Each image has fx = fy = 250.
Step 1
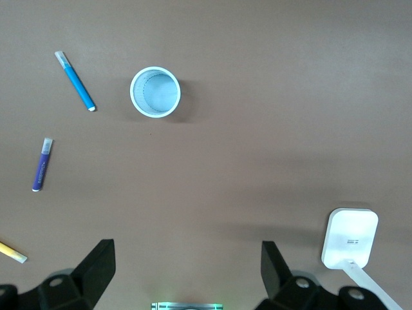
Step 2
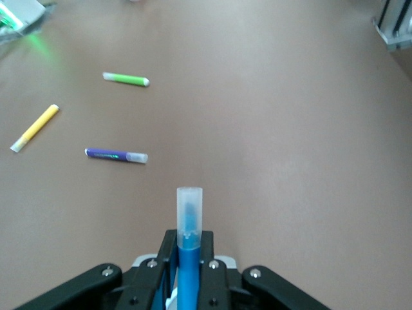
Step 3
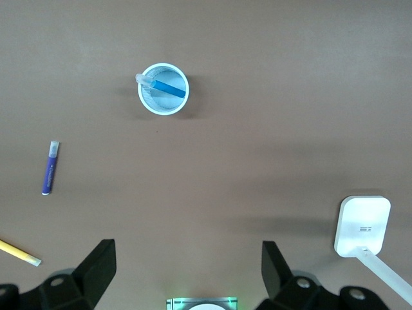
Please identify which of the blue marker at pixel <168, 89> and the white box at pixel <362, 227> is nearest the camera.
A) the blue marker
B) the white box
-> A)
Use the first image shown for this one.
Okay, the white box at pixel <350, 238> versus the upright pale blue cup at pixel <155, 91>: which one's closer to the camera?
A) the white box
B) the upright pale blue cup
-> B)
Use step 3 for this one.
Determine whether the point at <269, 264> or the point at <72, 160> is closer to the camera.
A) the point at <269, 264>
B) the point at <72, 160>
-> A)
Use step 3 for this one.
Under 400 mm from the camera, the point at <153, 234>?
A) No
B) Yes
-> A)
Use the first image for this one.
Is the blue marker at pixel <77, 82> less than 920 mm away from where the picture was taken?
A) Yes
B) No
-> A)
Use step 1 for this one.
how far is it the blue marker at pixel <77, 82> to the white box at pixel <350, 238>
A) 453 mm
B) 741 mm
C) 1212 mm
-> B)
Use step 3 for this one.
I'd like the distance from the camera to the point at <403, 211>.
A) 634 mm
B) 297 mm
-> A)
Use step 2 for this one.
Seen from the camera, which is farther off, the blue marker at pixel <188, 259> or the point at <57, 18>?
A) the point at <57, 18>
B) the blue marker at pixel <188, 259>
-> A)
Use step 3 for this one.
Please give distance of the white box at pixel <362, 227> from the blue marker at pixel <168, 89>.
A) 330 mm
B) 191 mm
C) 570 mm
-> C)
